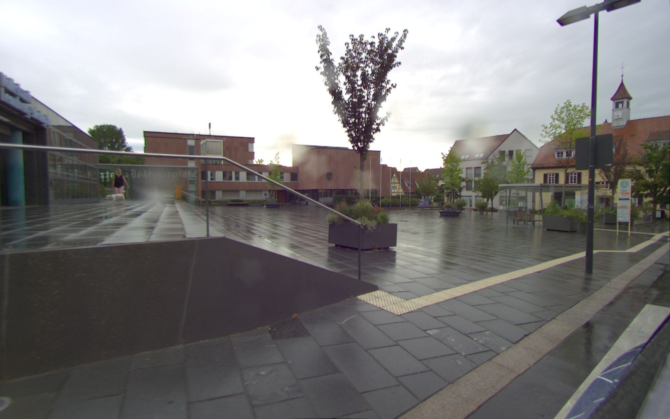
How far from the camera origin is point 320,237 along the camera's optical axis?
510 inches

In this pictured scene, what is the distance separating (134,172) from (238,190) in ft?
76.6

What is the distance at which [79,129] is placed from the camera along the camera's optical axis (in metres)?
19.0

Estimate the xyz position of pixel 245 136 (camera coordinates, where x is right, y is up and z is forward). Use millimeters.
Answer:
(-17546, 13665, 71499)

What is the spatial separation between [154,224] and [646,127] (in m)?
58.8

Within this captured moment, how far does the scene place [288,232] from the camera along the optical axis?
14.6 meters

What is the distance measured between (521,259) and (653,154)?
121 feet

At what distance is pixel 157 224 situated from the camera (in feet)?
18.4

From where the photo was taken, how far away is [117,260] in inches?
130

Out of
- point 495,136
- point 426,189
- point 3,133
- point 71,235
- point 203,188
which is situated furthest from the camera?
point 495,136

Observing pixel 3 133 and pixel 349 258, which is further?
pixel 3 133

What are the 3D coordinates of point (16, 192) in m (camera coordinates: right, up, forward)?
(-11.47, 0.47, 12.67)

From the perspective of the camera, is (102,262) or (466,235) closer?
(102,262)

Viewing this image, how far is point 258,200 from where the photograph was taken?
60203mm

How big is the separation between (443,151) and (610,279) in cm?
3028

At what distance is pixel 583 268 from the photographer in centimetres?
834

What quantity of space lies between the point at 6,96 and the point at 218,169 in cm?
4987

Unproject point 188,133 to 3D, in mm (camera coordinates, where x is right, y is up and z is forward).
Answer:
(-27375, 13430, 66991)

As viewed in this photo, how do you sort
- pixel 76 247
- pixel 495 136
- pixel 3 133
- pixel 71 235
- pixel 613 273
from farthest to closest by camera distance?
pixel 495 136
pixel 3 133
pixel 613 273
pixel 71 235
pixel 76 247

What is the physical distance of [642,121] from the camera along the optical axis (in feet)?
148

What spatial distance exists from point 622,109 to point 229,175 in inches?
2421

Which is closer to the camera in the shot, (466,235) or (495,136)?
(466,235)

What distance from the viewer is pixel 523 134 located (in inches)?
2789
